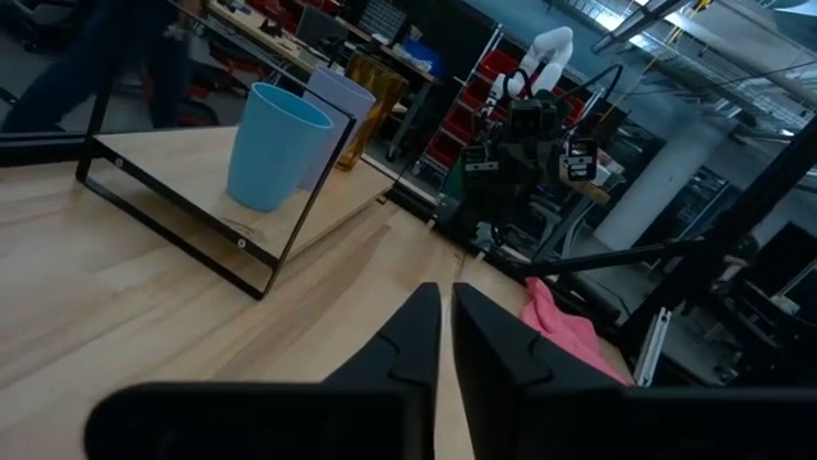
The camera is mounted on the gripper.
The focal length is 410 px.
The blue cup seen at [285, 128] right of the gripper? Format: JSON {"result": false}
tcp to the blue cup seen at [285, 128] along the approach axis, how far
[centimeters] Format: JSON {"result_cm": 26.3}
